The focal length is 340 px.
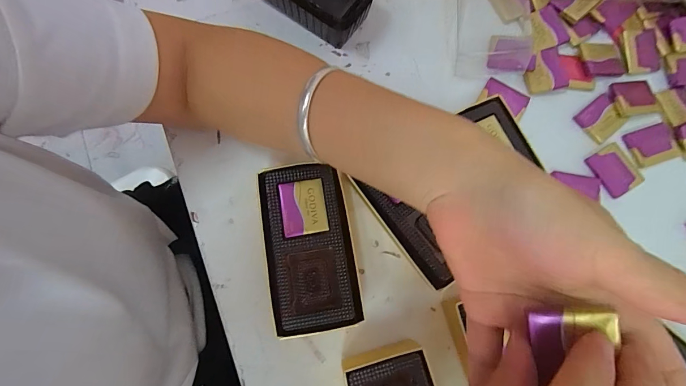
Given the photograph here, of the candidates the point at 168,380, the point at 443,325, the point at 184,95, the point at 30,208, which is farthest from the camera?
the point at 168,380

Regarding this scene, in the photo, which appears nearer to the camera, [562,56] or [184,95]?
[184,95]

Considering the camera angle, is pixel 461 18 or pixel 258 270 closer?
pixel 258 270

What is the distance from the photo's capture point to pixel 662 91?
0.994ft

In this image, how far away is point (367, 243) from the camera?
0.872 feet

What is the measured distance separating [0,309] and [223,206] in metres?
0.135

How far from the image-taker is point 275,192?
24.1 cm

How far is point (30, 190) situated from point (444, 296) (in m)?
0.274

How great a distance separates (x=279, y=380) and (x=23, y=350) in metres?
0.148

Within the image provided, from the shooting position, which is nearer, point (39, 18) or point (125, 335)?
point (39, 18)

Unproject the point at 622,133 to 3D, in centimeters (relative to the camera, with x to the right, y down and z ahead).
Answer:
(24.4, -5.2, 29.2)

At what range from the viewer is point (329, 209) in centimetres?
24.2

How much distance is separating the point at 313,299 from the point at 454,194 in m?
0.128

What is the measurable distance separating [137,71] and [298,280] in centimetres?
16.1

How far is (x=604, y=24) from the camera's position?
311mm

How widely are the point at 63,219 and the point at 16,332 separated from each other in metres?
0.063

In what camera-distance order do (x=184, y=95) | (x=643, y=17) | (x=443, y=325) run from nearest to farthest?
(x=184, y=95)
(x=443, y=325)
(x=643, y=17)

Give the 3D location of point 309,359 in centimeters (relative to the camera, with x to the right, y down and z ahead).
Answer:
(-2.4, 12.2, 24.5)

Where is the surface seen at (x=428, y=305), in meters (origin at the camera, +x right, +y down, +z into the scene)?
(0.066, 0.086, 0.257)

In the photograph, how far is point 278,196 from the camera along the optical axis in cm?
24.1

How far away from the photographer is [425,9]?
31.8cm

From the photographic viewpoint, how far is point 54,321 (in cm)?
19.0

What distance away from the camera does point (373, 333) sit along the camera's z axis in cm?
25.0
